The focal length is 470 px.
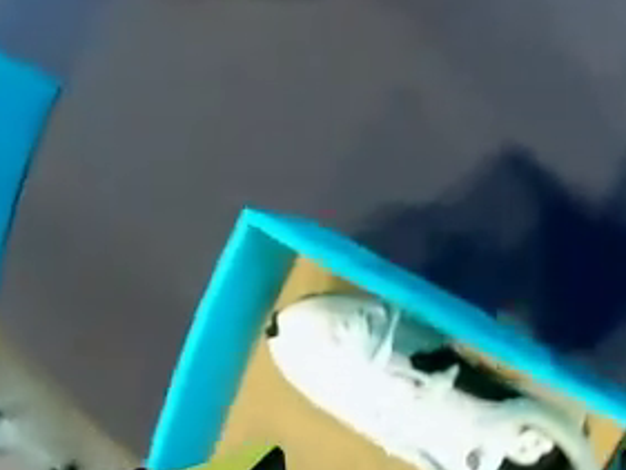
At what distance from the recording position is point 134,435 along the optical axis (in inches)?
19.35

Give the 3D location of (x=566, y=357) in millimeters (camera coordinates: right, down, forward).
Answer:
(224, 111, 367)

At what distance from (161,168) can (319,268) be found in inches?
8.20

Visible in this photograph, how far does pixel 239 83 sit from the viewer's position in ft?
1.533

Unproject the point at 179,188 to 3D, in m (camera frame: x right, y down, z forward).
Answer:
(-0.142, -0.049, 0.480)

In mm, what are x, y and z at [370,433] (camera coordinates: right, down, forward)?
(38, 149, 332)

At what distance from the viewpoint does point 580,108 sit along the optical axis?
1.226 ft

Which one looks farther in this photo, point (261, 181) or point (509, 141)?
point (261, 181)

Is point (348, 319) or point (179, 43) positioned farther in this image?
point (179, 43)

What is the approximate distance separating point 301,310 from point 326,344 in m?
0.036

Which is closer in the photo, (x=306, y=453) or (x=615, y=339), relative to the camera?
(x=615, y=339)

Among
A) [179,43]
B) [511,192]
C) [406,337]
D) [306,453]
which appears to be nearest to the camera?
[406,337]

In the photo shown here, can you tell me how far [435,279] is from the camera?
40.4 cm

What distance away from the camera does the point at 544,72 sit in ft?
1.261

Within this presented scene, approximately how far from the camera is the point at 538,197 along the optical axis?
1.253 feet

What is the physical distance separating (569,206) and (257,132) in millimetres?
303

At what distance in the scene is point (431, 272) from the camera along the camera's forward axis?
0.405m

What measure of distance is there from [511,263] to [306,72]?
268 millimetres

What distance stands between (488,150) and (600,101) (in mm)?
121

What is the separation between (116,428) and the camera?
19.66 inches

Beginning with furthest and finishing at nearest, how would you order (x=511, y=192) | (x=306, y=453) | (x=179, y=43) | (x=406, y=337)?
(x=179, y=43), (x=306, y=453), (x=511, y=192), (x=406, y=337)

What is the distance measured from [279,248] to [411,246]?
11.9cm

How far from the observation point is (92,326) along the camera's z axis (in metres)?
0.510
